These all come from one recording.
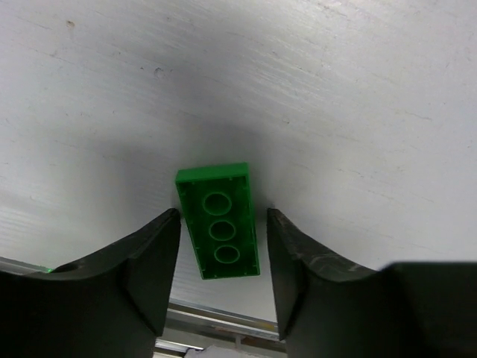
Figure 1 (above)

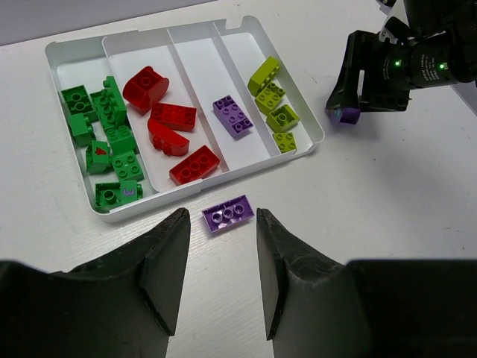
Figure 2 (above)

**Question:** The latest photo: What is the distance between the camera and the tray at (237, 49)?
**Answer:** ~51.5 cm

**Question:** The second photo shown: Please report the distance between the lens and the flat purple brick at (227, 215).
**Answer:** ~39.4 cm

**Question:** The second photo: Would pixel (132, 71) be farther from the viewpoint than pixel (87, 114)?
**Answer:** yes

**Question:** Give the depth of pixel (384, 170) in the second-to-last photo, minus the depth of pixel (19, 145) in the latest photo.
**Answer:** -25.2 cm

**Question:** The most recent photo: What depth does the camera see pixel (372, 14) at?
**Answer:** ~62.6 cm

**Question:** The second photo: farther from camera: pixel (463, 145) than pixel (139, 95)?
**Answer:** yes

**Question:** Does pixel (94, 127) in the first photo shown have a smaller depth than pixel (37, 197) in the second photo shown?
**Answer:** yes

